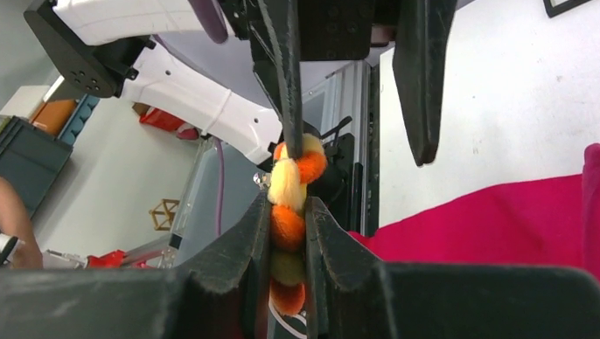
Between the spot at <170, 121> and the spot at <200, 166>, the greater distance from the camera belongs to the spot at <170, 121>.
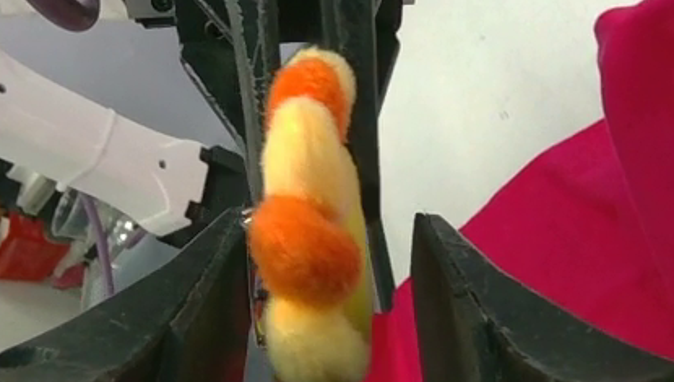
Between the spot at <468, 145> and the spot at <650, 77>, the greater distance from the camera belongs to the spot at <468, 145>.
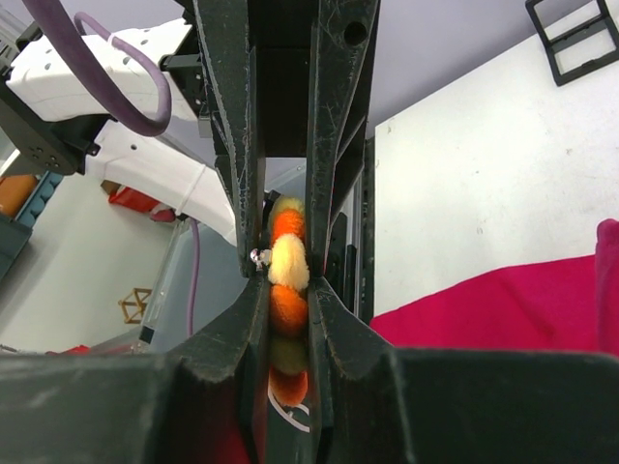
Between the spot at <41, 331> and the spot at <453, 373>, the greater distance from the camera belongs to the spot at <41, 331>.
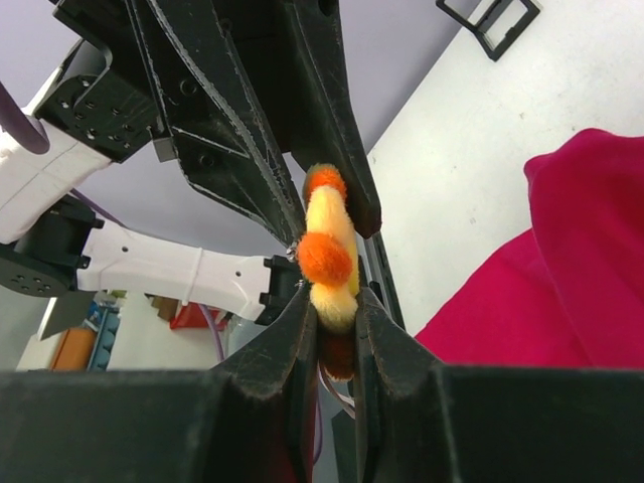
Between the spot at <266, 238> and the spot at <548, 132>, the greater distance from the camera belongs to the spot at <266, 238>.
